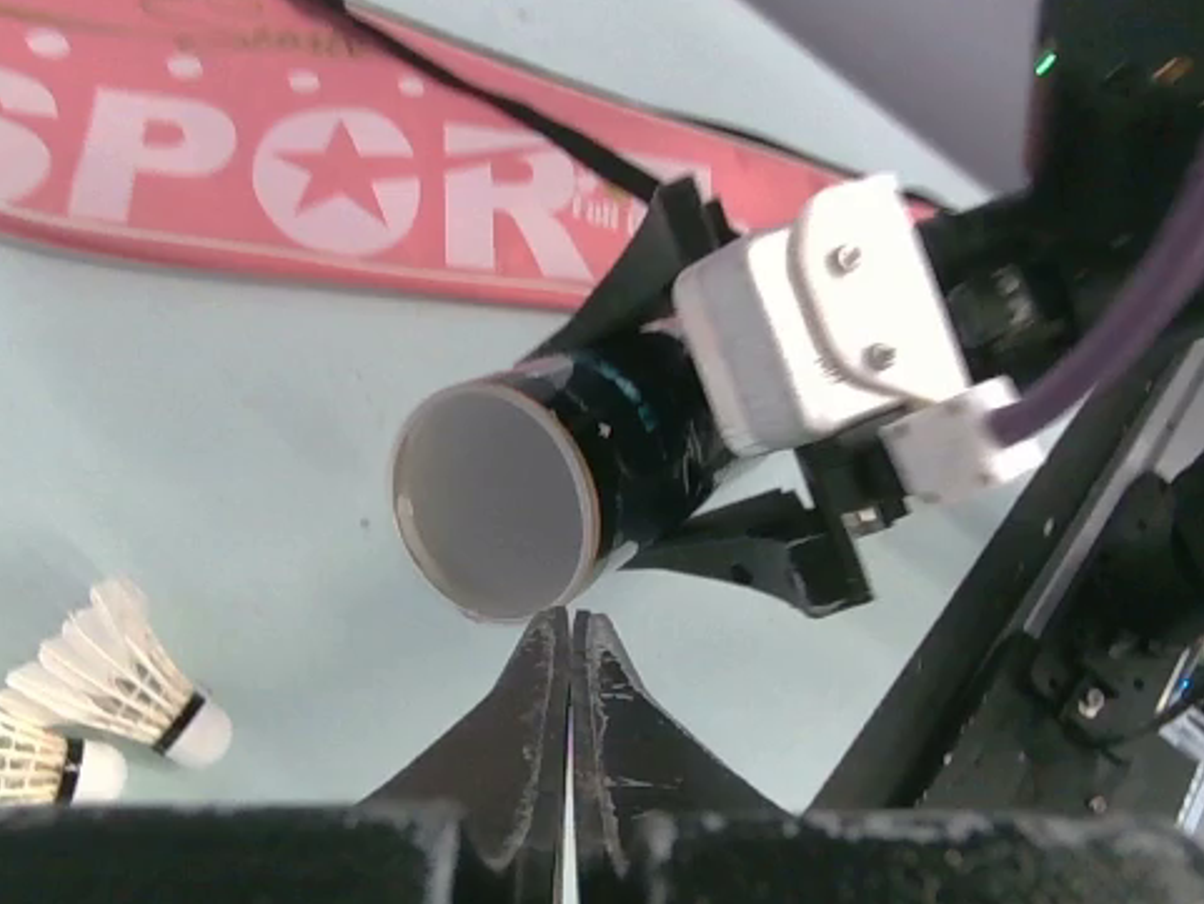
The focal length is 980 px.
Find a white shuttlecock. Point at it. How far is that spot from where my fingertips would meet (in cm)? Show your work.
Where the fingertips would meet: pixel (569, 612), depth ≈ 14.9 cm
White shuttlecock: pixel (108, 677), depth ≈ 36.1 cm
Ahead = object depth − fingertip depth = 36.1 − 14.9 = 21.2 cm
Right of the fingertips ≈ -17.4 cm
Down from the fingertips ≈ 5.0 cm
Distance = √(ahead² + right² + down²) = √(21.2² + (-17.4)² + 5.0²) = 27.9 cm
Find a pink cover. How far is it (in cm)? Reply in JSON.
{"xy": [86, 88], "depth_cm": 48.3}
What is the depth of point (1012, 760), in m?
0.481
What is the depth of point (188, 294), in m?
0.471
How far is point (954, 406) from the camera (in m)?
0.166
